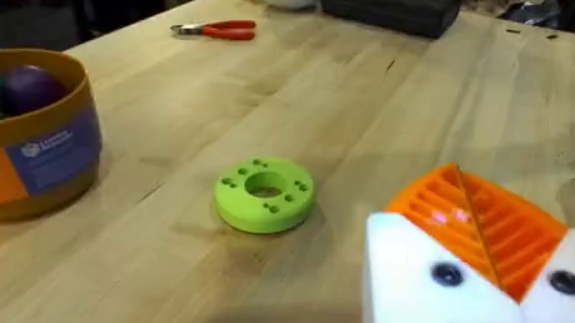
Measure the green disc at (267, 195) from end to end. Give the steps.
True size ~ 8.5 cm
Edges: (216, 195), (315, 195)
Size in the image = 315 - 216 = 99 px
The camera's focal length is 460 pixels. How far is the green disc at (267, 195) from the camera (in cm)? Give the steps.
Depth = focal length * true size / size in the image = 460 * 8.5 / 99 = 39.5 cm
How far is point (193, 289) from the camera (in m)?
0.34
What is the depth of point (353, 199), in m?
0.43
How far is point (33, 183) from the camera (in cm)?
36.0
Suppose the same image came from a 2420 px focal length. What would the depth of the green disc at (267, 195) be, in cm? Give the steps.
Depth = focal length * true size / size in the image = 2420 * 8.5 / 99 = 207.8 cm
